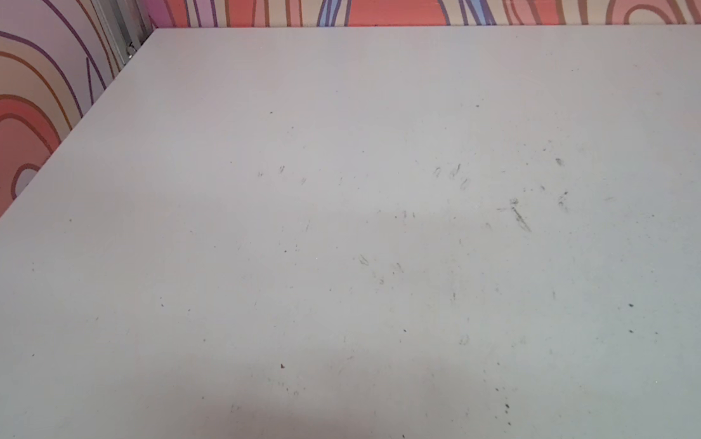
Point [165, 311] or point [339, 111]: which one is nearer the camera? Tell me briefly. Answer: Point [165, 311] is in front.
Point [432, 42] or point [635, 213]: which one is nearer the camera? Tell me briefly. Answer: Point [635, 213] is in front.
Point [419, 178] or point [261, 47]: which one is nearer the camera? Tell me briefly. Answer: Point [419, 178] is in front.
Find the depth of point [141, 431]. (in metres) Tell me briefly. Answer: Approximately 0.166 metres.
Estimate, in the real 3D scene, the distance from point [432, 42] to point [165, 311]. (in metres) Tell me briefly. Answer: Close to 0.324 metres.
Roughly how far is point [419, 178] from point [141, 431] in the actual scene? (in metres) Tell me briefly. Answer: I get 0.200 metres.
